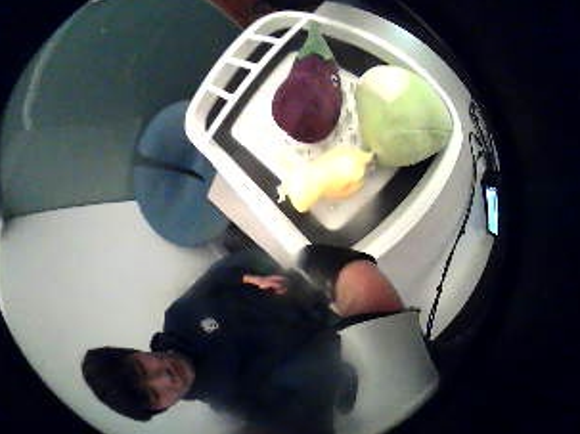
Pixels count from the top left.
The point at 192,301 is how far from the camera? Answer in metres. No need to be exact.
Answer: 0.39 m.
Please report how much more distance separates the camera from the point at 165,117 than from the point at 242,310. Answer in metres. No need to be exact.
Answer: 0.08 m.
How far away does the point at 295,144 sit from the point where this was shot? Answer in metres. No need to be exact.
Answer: 0.24 m.
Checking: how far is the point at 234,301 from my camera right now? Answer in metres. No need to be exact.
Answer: 0.43 m.
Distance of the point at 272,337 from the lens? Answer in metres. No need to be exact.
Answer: 0.35 m.
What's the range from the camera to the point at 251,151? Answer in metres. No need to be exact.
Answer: 0.25 m.
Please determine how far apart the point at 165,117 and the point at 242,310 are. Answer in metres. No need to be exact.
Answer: 0.95 m.
